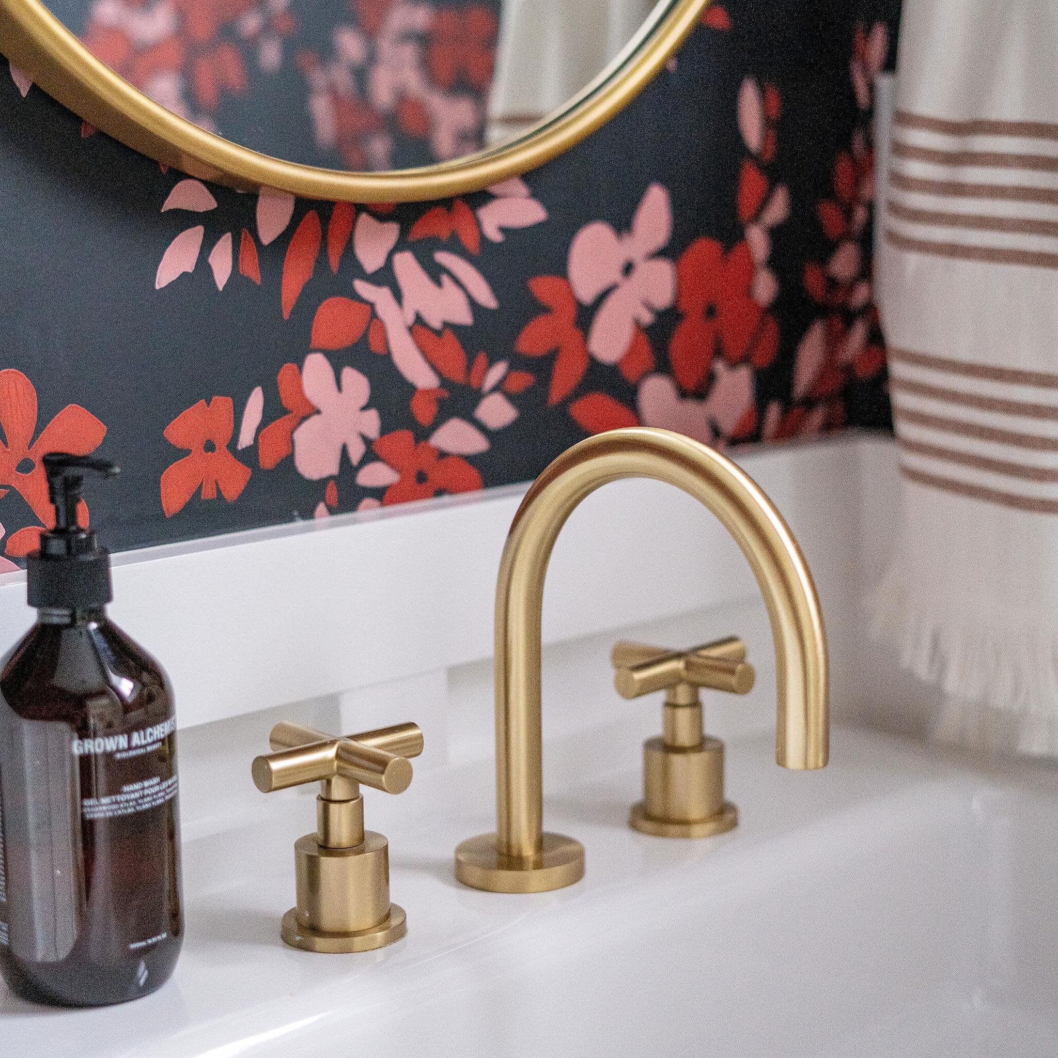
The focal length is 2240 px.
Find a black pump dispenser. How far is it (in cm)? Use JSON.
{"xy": [69, 543], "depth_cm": 86.1}
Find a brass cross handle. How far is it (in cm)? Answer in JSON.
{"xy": [341, 833], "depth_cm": 95.9}
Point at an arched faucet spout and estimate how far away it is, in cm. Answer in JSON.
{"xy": [523, 636], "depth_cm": 99.8}
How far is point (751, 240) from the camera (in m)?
1.19
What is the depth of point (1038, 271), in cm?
108.4
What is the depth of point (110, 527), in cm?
97.7
